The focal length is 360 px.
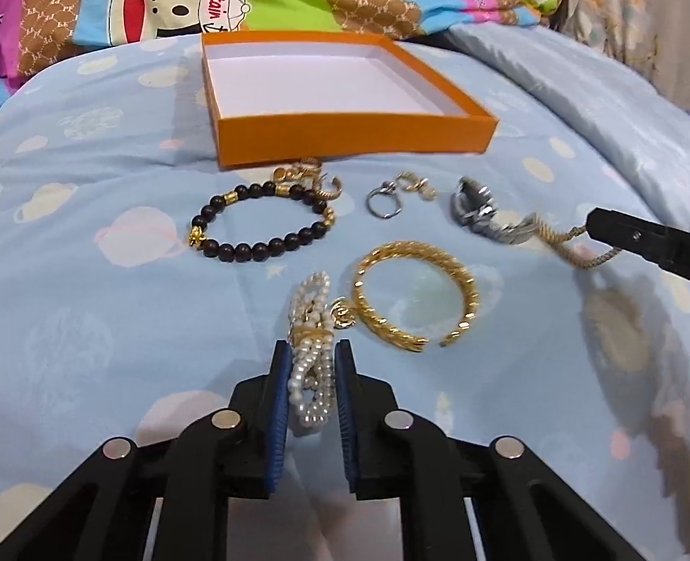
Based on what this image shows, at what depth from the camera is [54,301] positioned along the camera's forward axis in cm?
12.7

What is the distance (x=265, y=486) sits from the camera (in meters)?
0.067

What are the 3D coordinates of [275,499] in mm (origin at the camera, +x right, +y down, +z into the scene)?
(-22, 75, 105)

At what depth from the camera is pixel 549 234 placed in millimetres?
217

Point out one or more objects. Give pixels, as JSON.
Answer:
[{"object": "pearl bracelet", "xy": [312, 345]}]

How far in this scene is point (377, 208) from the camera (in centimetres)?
20.0

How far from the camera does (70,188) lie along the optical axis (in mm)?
167

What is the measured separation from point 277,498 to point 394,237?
0.446ft

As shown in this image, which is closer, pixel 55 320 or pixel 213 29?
pixel 55 320

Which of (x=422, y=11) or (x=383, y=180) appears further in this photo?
(x=422, y=11)

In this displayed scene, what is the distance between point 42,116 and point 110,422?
0.281 metres

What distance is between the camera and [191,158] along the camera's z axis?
0.199m

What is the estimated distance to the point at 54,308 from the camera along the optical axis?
0.125 m

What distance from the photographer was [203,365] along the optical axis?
0.423ft

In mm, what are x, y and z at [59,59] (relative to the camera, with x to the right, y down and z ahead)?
(-404, -314, 320)

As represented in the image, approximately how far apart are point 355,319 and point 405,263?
4.3 centimetres

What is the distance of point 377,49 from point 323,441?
15.70 inches

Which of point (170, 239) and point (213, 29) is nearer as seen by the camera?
point (170, 239)
